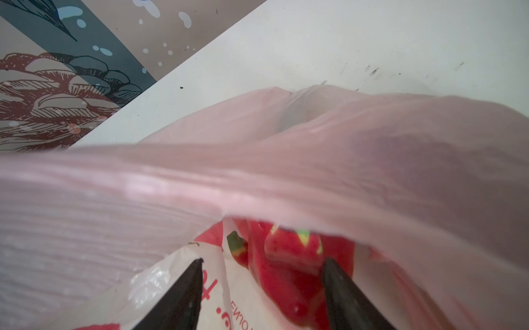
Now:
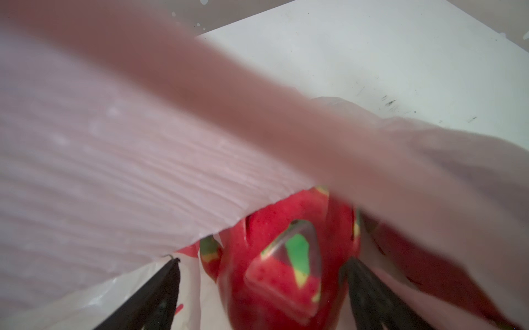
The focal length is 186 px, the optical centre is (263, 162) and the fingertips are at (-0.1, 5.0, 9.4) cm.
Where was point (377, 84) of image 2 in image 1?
[360, 57]
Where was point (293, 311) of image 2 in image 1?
[306, 266]
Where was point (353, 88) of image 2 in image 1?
[336, 67]
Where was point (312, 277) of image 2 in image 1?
[312, 235]
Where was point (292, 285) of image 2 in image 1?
[300, 246]
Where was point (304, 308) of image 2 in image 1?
[313, 261]
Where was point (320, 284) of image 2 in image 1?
[320, 239]
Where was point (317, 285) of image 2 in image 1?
[317, 240]
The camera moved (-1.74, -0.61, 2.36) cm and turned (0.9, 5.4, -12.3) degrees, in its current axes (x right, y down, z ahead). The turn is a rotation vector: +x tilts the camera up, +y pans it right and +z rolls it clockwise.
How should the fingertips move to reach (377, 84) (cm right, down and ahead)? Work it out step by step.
Match in image 1: (360, 57)
Lens distortion: small, but non-square pixels can throw off triangulation
Depth by eye ≈ 23.8 cm
Right of the camera ≈ 14.6 cm
Down from the camera ≈ -9.4 cm
Offset = (right, down, depth) - fingertips = (14.6, -9.4, 23.8) - (-0.1, 5.0, 9.4) = (14.7, -14.4, 14.4) cm
Between the fingers? no
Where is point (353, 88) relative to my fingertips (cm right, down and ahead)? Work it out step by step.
Match in image 1: (336, 67)
Lens distortion: small
Corrected for the turn = (336, 67) rotated by (-0.9, -5.4, 12.3) degrees = (333, 89)
Shift in x = 333 - 353 = -20 px
Pixels from centre = 333 - 263 = 70 px
Depth = (focal length × move right - pixels from centre × move ahead) / shift = (186 × (-1.74) - 70 × 2.36) / (-20) = (-323.64 - 165.2) / (-20) = -488.84 / (-20) = 24.4 cm
Right of the camera ≈ 11.8 cm
Down from the camera ≈ -9.1 cm
Offset = (right, down, depth) - fingertips = (11.8, -9.1, 24.4) - (-0.1, 5.0, 9.4) = (11.9, -14.1, 15.0) cm
Between the fingers? no
